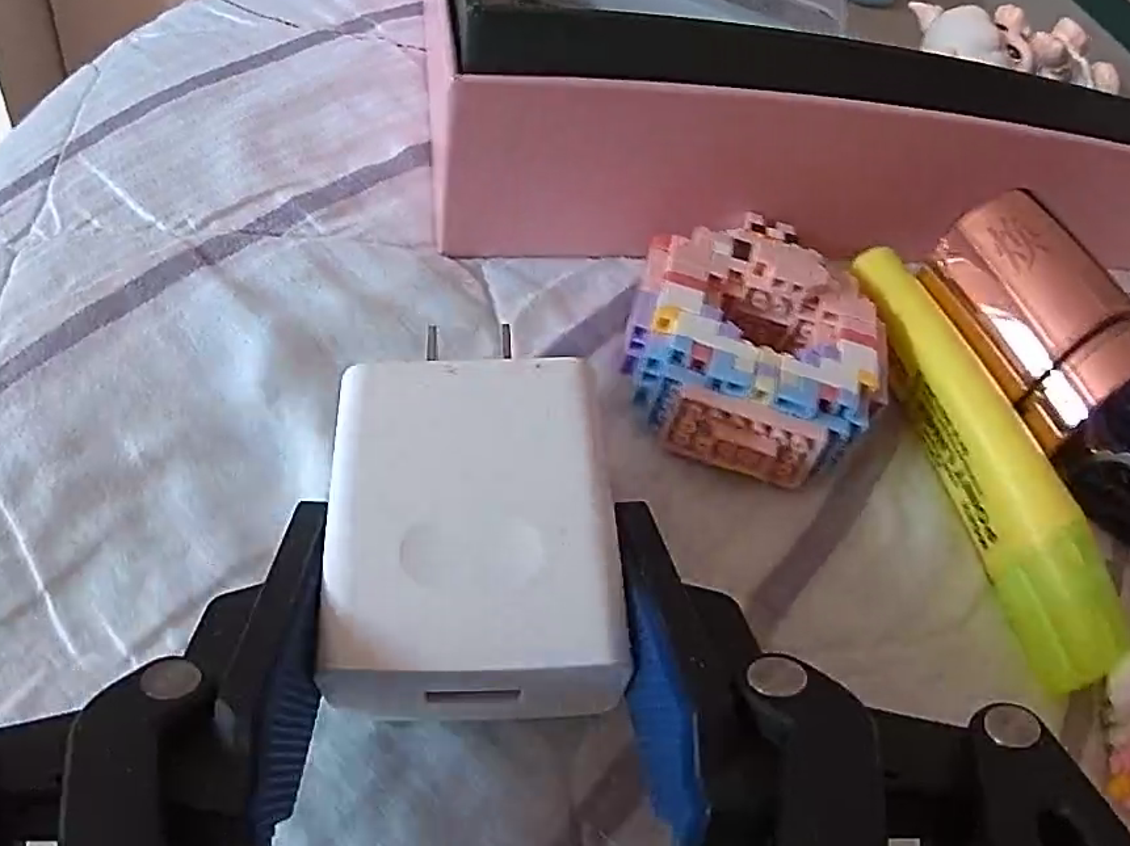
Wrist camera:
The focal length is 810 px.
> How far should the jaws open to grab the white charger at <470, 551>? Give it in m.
0.038
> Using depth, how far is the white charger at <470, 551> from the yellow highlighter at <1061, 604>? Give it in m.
0.108
